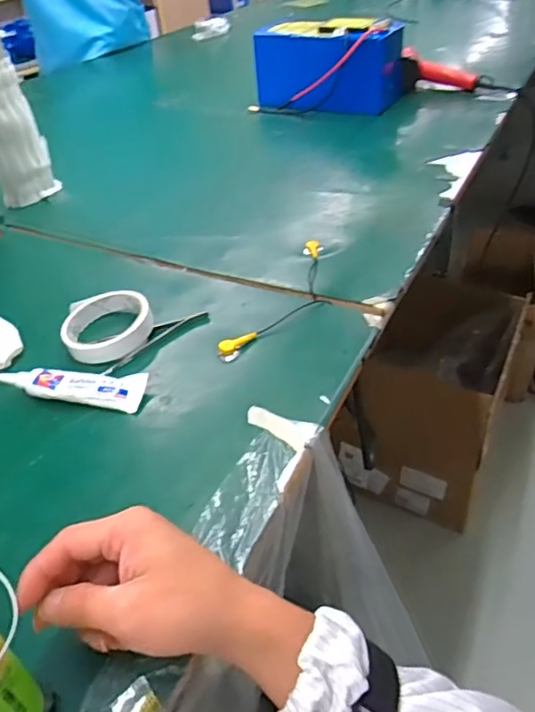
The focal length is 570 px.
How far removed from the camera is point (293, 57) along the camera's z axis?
1.035 m

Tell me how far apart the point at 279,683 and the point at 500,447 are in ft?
3.488

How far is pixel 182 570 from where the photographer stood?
33.0cm

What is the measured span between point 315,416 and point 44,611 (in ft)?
0.806

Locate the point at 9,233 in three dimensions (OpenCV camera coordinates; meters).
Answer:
(-0.357, -0.171, 0.788)

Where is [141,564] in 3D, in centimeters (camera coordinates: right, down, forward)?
(-7.0, 11.4, 32.8)

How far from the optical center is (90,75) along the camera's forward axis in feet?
5.103

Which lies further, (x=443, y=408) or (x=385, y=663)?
(x=443, y=408)

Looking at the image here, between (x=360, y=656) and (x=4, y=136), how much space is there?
2.553ft

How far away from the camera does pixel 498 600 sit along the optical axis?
3.841ft

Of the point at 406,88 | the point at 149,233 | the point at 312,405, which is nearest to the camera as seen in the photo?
the point at 312,405

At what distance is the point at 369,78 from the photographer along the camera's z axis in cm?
98.9

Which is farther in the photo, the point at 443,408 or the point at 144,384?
the point at 443,408

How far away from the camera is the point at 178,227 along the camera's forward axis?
2.512 feet

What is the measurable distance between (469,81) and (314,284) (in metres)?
0.719

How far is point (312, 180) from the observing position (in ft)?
2.894

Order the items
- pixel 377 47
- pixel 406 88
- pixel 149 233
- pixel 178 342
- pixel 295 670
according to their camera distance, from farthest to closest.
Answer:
pixel 406 88 → pixel 377 47 → pixel 149 233 → pixel 178 342 → pixel 295 670

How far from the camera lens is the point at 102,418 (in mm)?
514

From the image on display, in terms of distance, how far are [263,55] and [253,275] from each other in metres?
0.638

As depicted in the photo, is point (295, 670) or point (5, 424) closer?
point (295, 670)

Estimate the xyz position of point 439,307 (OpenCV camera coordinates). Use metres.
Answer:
(0.427, -0.123, 1.398)

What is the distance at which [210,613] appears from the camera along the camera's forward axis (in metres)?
0.324

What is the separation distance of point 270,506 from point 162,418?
135 millimetres
